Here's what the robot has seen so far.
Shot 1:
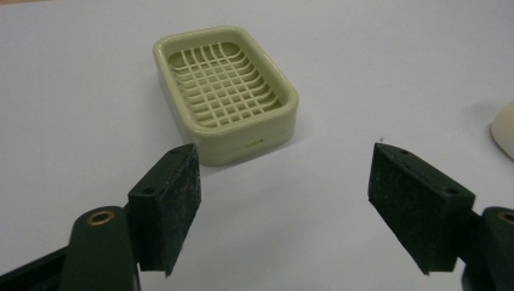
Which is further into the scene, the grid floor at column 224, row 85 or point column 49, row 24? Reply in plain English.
Point column 49, row 24 is the more distant one.

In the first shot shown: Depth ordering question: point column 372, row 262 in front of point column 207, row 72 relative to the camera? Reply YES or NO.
YES.

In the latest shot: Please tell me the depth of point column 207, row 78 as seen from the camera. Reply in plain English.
Estimated at 8.6 inches.

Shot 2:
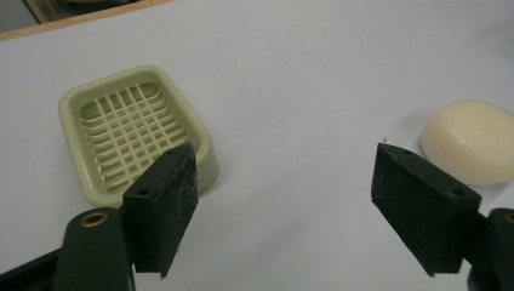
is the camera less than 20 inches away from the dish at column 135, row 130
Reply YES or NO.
YES.

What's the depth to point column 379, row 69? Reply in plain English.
The depth is 11.1 inches.

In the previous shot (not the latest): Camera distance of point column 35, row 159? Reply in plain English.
Its depth is about 7.2 inches.

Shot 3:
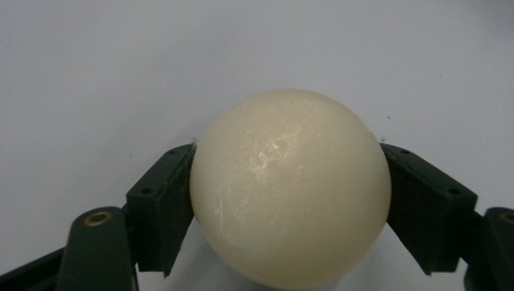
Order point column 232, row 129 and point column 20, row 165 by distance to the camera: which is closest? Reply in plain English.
Point column 232, row 129 is closer to the camera.

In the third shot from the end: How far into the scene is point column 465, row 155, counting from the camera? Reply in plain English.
I'd estimate 8.1 inches.

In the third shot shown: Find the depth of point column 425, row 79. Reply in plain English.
Looks like 5.9 inches.

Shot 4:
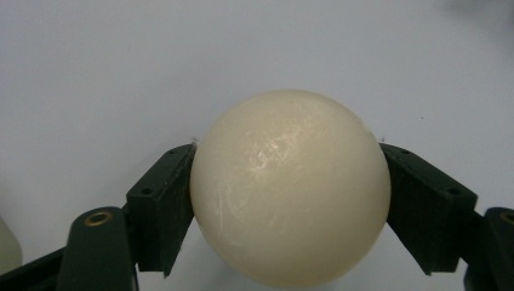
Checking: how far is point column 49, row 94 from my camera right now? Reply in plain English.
Depth: 7.3 inches.

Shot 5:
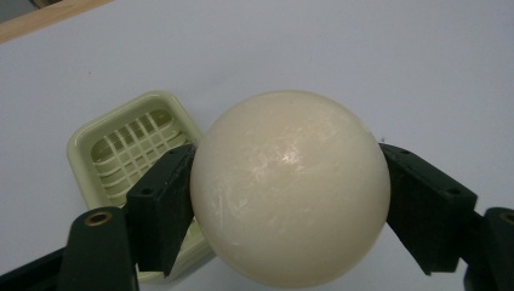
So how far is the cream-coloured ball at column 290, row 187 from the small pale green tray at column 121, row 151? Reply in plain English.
About 6.7 inches, straight-line.

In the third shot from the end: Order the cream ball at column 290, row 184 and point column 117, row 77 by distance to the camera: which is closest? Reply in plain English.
Pretty sure it's the cream ball at column 290, row 184.

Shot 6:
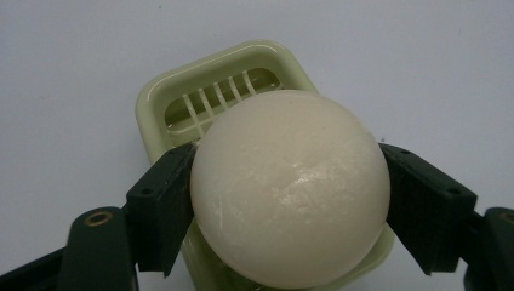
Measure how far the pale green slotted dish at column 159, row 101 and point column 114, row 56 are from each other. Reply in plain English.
Estimated: 3.0 inches.

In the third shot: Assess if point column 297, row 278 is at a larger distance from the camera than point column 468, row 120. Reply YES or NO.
NO.

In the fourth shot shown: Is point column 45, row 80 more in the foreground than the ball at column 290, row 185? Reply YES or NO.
NO.

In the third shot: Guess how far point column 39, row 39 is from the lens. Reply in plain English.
Roughly 6.1 inches.

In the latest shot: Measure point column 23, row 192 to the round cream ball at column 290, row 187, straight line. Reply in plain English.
About 6.2 inches.

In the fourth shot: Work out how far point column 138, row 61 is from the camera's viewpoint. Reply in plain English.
Somewhere near 7.8 inches.

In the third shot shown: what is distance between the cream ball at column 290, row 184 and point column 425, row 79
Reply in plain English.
5.0 inches or so.

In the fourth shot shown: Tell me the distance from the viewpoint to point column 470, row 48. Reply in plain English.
I'd say 8.1 inches.

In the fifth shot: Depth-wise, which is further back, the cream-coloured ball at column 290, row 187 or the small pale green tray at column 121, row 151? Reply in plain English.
Probably the small pale green tray.

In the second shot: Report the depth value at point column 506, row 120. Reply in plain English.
Around 7.6 inches.

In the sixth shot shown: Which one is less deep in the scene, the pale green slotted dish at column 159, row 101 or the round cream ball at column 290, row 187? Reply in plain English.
the round cream ball

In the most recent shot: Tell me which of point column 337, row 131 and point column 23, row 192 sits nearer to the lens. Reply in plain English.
Point column 337, row 131 is in front.

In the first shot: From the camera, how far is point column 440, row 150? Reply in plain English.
Estimated at 8.2 inches.

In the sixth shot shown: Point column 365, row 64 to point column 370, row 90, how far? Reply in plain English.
roughly 0.8 inches

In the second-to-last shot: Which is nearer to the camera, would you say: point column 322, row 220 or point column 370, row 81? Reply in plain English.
I'd say point column 322, row 220.

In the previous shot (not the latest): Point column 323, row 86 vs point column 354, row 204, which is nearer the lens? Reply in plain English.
Should be point column 354, row 204.

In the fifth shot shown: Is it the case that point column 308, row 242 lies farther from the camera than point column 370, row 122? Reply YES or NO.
NO.

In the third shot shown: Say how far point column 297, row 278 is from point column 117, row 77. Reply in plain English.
That's roughly 5.5 inches.

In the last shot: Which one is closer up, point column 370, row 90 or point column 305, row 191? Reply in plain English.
Point column 305, row 191 is closest.

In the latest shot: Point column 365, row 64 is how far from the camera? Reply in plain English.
6.8 inches.

